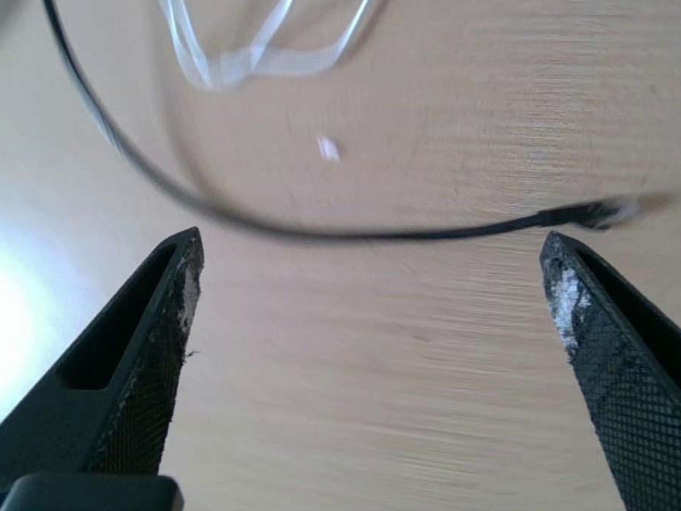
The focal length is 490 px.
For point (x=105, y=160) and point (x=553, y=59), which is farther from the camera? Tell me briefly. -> That's point (x=105, y=160).
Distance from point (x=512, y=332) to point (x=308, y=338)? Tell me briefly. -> Just about 10.4 centimeters.
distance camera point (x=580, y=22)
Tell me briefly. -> 23.4 centimeters from the camera.
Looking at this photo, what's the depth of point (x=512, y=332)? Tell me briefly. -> Depth: 24.2 centimeters.
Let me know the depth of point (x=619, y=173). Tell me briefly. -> Approximately 23.2 centimeters.
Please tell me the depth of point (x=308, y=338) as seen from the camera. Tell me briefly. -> Somewhere near 26.2 centimeters.
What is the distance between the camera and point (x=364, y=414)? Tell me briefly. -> Approximately 25.7 centimeters.
